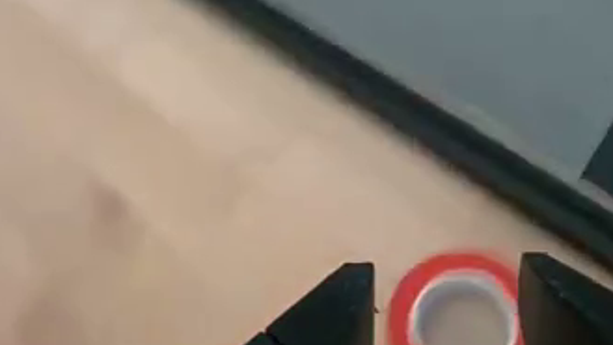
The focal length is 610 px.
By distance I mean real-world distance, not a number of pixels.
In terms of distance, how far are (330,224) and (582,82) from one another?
108.9 cm

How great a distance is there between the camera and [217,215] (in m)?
0.304

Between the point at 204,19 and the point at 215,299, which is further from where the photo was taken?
the point at 204,19

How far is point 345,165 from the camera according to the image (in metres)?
0.297

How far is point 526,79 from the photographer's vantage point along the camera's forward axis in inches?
48.48

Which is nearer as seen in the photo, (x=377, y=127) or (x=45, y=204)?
(x=377, y=127)

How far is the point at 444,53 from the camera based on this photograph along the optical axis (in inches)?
51.58

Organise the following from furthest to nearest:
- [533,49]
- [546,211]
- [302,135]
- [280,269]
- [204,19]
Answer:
[533,49] > [204,19] > [302,135] > [280,269] > [546,211]

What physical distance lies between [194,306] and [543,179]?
0.168m

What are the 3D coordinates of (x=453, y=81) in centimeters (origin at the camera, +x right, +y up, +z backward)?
(32.0, 19.8, -127.5)

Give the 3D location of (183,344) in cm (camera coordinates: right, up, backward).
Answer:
(-5.4, -7.8, -28.1)

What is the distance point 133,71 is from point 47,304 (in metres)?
0.133

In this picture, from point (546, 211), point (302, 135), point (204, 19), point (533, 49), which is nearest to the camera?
point (546, 211)

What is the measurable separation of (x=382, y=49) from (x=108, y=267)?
113.1cm

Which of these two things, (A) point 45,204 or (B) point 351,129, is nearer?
(B) point 351,129

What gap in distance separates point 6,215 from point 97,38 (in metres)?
0.114

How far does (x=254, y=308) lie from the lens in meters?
0.279

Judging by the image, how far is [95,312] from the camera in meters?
0.299

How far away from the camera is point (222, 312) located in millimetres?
282

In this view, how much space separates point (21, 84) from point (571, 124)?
105.6 centimetres

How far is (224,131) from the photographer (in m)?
0.324

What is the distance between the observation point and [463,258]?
0.239 meters

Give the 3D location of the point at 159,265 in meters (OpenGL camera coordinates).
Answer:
(-0.069, -0.045, -0.301)
